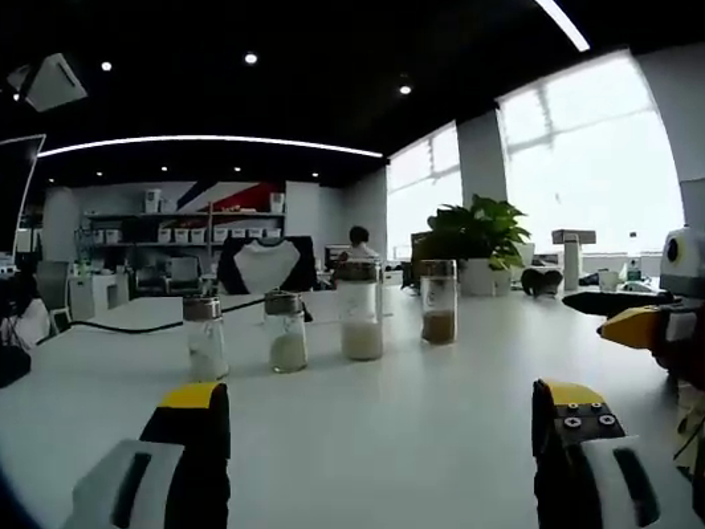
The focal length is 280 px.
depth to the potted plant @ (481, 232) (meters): 0.87
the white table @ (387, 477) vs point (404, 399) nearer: white table @ (387, 477)
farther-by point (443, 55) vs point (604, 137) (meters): 0.72
